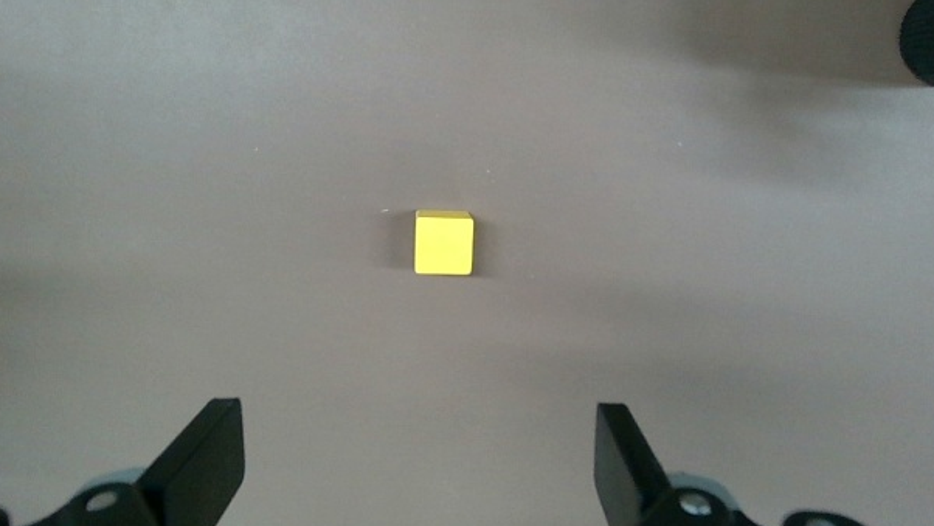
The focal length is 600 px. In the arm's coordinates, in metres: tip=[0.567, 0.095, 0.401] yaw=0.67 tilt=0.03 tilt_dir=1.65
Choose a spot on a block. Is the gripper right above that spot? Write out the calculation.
Block: pixel (442, 245)
Spot straight below the gripper: (440, 232)
Offset right in the image ≈ 0.001 m
Offset up in the image ≈ -0.011 m
Image right, in the arm's axes = (cos(yaw), sin(yaw)) = (cos(0.67), sin(0.67)) = (0.784, 0.621)
Image up, in the arm's axes = (-sin(yaw), cos(yaw)) = (-0.621, 0.784)
Move = offset right · image right + offset up · image up = 0.001 · (0.784, 0.621) + (-0.011) · (-0.621, 0.784) = (0.008, -0.008) m
Goal = tip + move = (0.567, 0.095) + (0.008, -0.008) = (0.575, 0.087) m
Distance to move = √(0.008² + (-0.008)²) = 0.011 m
Lined up (within 0.02 m)? 0.011 < 0.02, so yes
